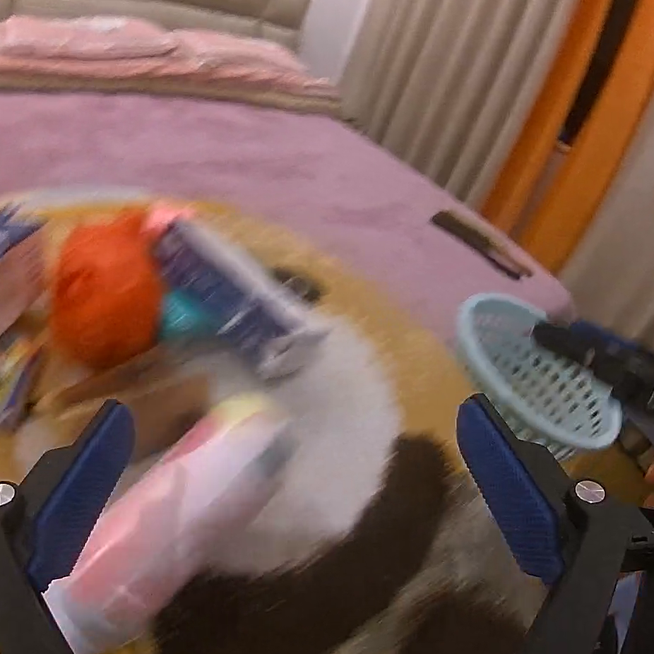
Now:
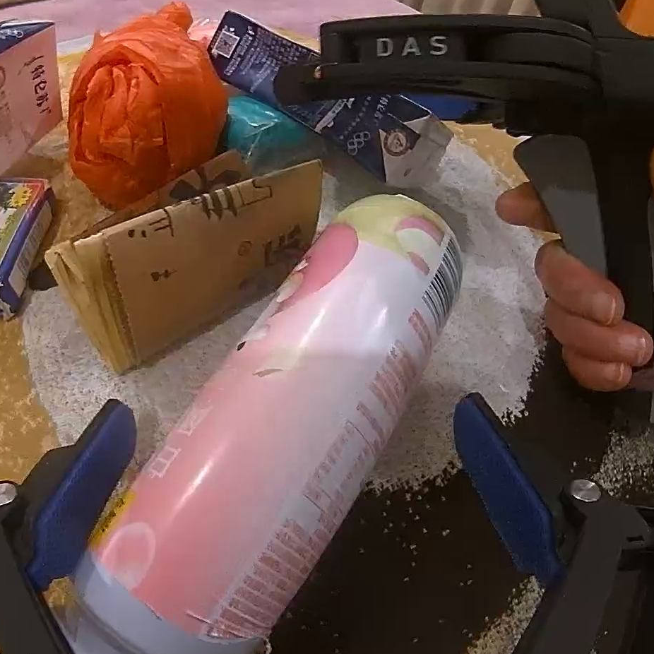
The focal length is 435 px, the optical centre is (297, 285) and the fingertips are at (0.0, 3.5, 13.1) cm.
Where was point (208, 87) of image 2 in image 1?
[148, 298]
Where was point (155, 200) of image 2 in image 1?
[108, 376]
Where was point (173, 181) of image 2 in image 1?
[119, 365]
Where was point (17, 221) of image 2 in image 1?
[17, 372]
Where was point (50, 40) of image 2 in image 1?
[41, 238]
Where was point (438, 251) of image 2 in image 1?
[264, 440]
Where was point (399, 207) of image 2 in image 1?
[250, 407]
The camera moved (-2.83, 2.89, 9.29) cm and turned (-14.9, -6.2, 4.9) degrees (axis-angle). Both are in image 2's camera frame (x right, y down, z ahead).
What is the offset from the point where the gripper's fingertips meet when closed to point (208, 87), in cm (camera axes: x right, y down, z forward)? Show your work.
In image 1: (148, 298)
Lens distortion: too large to triangulate
Depth ≈ 16.3 cm
Right of the camera ≈ -3.6 cm
Down from the camera ≈ -8.1 cm
From the fingertips = (right, down, depth) − fingertips = (-3.6, -8.1, 16.3) − (0.0, 3.5, 13.1) = (-3.6, -11.6, 3.2) cm
If I closed now, would that point be between the fingertips? no
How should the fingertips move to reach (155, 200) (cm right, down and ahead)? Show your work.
In image 1: (108, 376)
Lens distortion: too large to triangulate
Depth ≈ 14.9 cm
Right of the camera ≈ -5.1 cm
Down from the camera ≈ -3.0 cm
From the fingertips = (right, down, depth) − fingertips = (-5.1, -3.0, 14.9) − (0.0, 3.5, 13.1) = (-5.1, -6.5, 1.8) cm
If I closed now, would that point be between the fingertips? no
